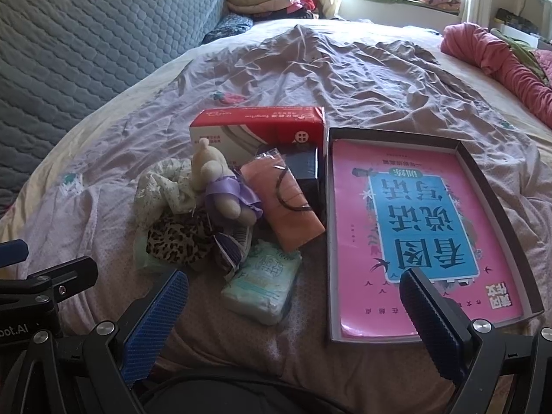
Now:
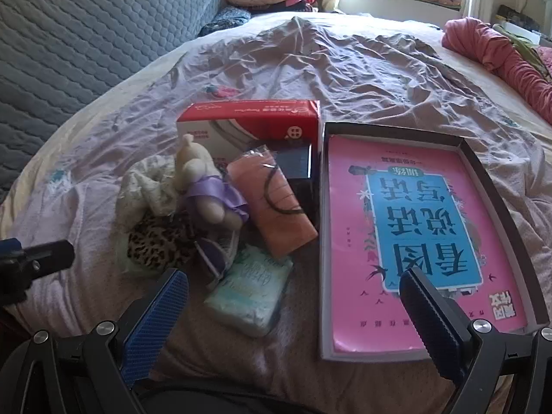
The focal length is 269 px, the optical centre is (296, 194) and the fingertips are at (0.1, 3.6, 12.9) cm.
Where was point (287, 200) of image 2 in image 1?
[297, 199]
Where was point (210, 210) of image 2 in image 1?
[228, 206]
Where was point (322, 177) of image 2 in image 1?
[328, 179]
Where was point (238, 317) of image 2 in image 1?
[254, 306]
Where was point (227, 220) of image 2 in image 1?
[243, 216]
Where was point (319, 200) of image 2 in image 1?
[325, 200]
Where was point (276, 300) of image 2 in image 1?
[287, 290]
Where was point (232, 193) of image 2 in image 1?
[247, 192]
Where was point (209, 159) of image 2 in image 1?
[224, 161]
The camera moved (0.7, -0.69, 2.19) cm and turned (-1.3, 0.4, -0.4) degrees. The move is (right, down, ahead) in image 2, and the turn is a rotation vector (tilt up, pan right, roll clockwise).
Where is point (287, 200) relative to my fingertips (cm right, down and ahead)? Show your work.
In image 1: (297, 199)
Lens distortion: small
Without the rotation = (297, 199) rotated by (1.3, -0.4, 0.4) degrees = (295, 193)
Parallax in x = 295 - 287 = 8 px, too small to triangulate
Depth by eye: about 23.1 cm
Right of the camera = (x - centre x) * depth / focal length = (287 - 296) * 23.1 / 269 = -0.8 cm
Down from the camera = (y - centre y) * depth / focal length = (200 - 194) * 23.1 / 269 = 0.5 cm
Offset = (right, down, depth) - fingertips = (-0.8, 0.5, 23.1) - (0.1, 3.6, 12.9) = (-0.9, -3.1, 10.2) cm
Would closing now pinch that exact spot? no
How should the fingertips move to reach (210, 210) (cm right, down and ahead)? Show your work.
In image 1: (228, 206)
Lens distortion: too large to triangulate
Depth by eye: about 19.0 cm
Right of the camera: about -6.3 cm
Down from the camera: about 1.1 cm
Offset = (right, down, depth) - fingertips = (-6.3, 1.1, 19.0) - (0.1, 3.6, 12.9) = (-6.4, -2.5, 6.1) cm
Would closing now pinch that exact spot? no
